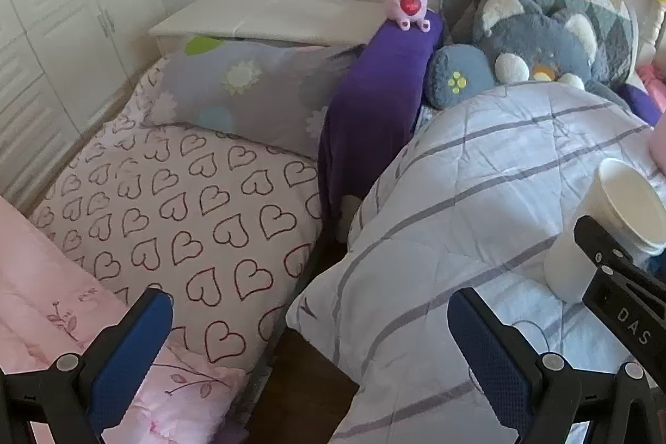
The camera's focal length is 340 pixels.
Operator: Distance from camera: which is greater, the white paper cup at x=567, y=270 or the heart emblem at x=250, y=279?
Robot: the heart emblem
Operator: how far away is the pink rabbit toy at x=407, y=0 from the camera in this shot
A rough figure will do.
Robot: 709 mm
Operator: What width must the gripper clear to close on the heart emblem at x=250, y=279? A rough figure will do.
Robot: 75 mm
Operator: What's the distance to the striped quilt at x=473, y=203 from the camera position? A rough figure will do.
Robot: 244 mm
